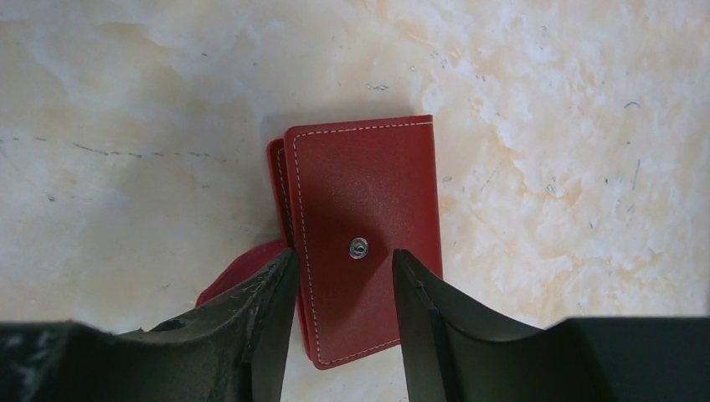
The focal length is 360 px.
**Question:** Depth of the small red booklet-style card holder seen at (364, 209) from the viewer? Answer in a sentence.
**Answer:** I'd say 15.2 cm.

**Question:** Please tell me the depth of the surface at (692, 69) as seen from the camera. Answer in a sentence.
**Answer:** The depth is 29.1 cm.

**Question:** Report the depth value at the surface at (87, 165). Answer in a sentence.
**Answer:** I'd estimate 12.3 cm.

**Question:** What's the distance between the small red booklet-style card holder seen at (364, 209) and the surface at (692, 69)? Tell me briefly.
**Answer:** About 32.3 cm, straight-line.

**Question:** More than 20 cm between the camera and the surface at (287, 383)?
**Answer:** no

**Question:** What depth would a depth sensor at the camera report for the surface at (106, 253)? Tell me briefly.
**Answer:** Approximately 13.0 cm.

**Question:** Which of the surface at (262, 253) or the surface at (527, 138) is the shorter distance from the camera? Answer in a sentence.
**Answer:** The closer one is the surface at (262, 253).

